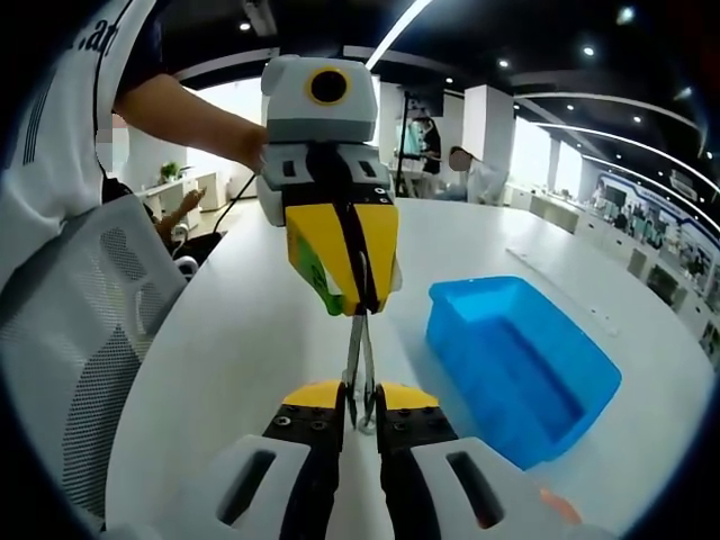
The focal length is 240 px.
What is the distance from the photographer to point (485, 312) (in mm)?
223

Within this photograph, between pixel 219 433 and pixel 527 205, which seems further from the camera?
pixel 527 205

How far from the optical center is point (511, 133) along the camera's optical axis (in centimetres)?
295.0

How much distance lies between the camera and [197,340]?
184 mm

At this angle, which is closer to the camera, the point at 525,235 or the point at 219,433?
the point at 219,433

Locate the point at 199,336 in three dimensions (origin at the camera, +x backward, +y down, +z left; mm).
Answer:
(-189, 62, 161)

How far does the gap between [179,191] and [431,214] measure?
310.0cm

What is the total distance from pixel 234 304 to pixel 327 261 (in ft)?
0.67

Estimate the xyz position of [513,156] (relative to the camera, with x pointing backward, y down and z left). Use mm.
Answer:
(-3501, -2276, -2926)

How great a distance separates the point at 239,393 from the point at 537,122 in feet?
18.84

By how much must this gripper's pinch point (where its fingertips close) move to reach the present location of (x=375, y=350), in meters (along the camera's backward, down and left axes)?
(-0.072, 0.004, -0.007)

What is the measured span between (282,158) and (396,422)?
5.86 inches

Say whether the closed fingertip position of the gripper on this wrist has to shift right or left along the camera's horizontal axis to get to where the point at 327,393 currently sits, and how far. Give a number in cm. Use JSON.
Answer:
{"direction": "left", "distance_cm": 1.9}

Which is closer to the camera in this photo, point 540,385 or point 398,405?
point 398,405

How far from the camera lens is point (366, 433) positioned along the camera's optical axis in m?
0.13

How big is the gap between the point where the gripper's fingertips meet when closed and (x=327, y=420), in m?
0.06

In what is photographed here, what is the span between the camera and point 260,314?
23.0 cm

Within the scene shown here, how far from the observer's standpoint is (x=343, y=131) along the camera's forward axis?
0.14m

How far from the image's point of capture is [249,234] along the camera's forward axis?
435 millimetres

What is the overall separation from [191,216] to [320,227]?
3.43 m

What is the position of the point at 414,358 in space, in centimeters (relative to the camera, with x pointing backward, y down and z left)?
(-19.1, 7.2, -4.5)

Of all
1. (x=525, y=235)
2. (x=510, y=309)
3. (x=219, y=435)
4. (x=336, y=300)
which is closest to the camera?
(x=336, y=300)

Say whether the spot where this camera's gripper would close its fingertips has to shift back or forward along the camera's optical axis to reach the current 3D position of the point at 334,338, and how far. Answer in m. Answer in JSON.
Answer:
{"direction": "forward", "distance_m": 0.084}

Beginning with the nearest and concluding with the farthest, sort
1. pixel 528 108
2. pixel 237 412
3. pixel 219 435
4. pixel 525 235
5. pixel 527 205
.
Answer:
pixel 219 435 → pixel 237 412 → pixel 525 235 → pixel 527 205 → pixel 528 108

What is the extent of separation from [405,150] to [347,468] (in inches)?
78.55

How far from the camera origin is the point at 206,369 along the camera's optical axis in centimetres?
15.7

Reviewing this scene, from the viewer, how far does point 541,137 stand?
335.3cm
